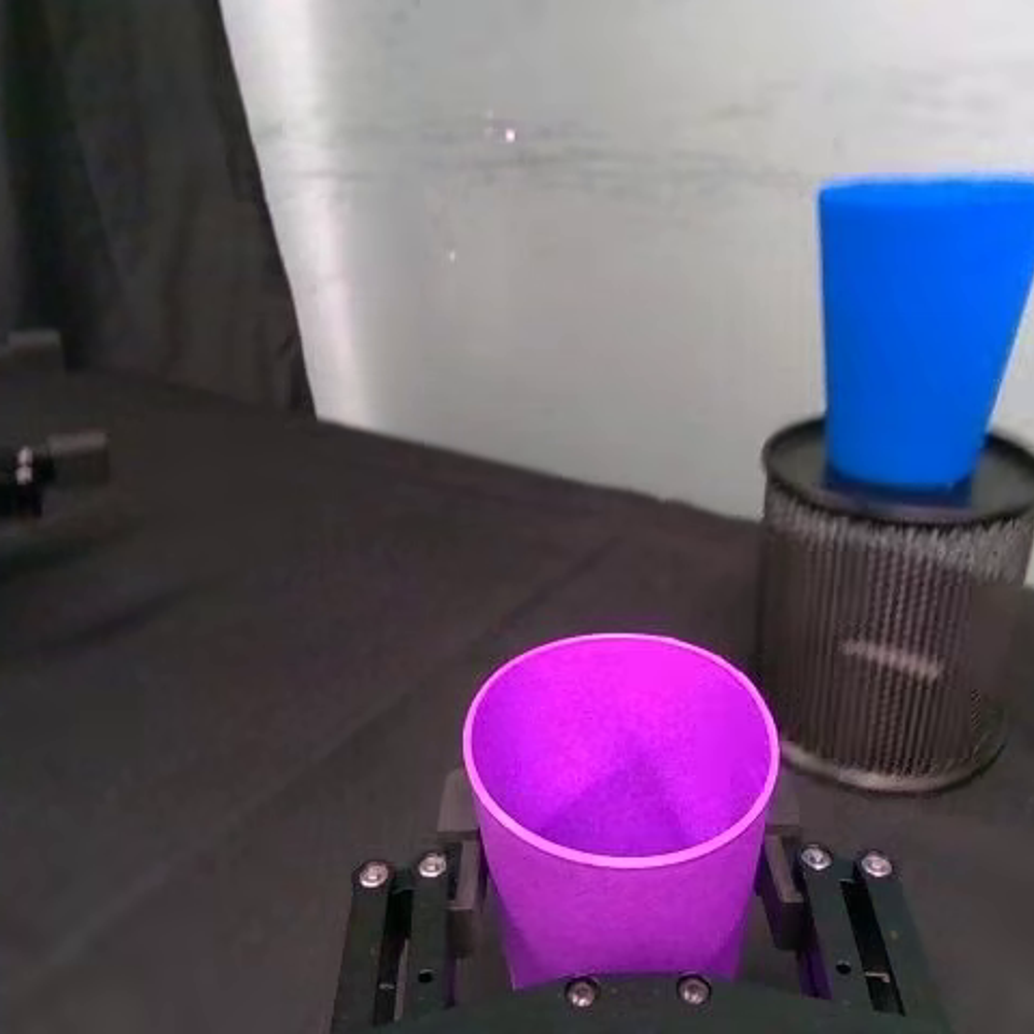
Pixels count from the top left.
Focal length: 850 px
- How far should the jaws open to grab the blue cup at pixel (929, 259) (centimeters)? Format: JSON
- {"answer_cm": 4.9}
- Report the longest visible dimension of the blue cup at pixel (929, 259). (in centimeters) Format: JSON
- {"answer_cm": 9.2}
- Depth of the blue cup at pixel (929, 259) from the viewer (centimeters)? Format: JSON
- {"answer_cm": 21.2}
